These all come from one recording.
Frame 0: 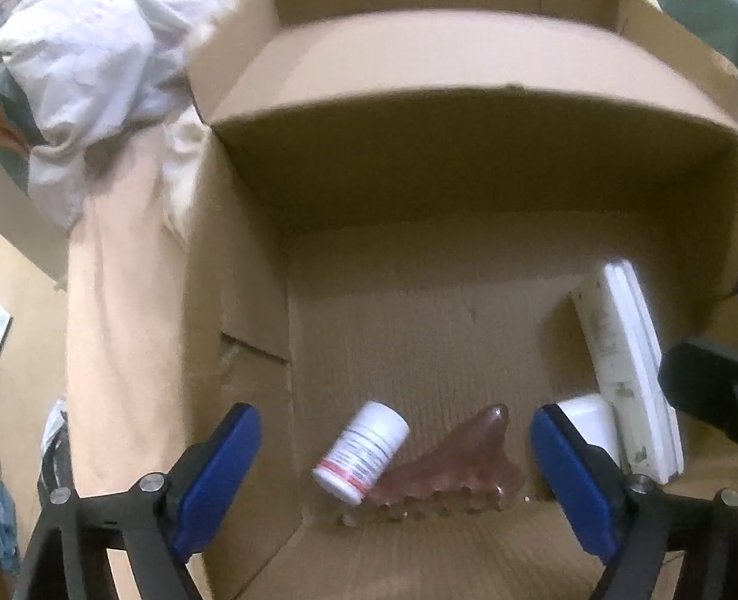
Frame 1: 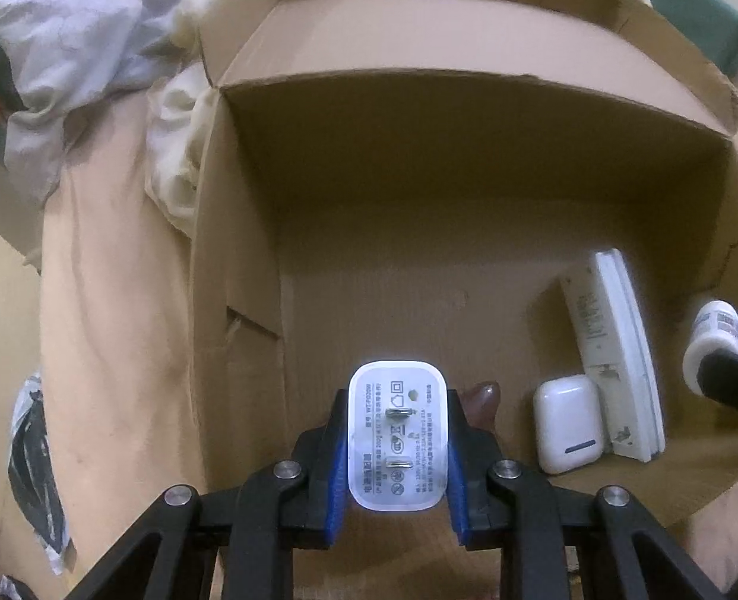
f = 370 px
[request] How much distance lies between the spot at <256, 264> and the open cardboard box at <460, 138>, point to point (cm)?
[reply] 11.2 centimeters.
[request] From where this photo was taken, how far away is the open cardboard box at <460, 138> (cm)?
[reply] 15.7 centimeters.
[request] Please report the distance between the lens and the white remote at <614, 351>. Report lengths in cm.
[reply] 16.2 centimeters.
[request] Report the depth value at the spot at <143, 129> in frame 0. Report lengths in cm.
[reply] 36.2 centimeters.
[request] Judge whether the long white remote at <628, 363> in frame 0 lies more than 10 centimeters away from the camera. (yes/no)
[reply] Yes.
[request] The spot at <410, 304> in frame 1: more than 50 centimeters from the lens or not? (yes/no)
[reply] No.
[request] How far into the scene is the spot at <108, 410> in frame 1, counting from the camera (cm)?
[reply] 18.5 centimeters.
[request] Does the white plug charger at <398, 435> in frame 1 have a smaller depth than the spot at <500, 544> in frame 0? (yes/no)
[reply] Yes.
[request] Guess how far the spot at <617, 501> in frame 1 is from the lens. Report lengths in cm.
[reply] 5.7 centimeters.
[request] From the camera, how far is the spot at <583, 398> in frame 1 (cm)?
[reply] 17.2 centimeters.
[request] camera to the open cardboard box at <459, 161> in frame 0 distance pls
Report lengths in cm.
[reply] 16.2 centimeters.
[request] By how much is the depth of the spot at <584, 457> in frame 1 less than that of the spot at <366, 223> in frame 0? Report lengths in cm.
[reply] 5.3 centimeters.
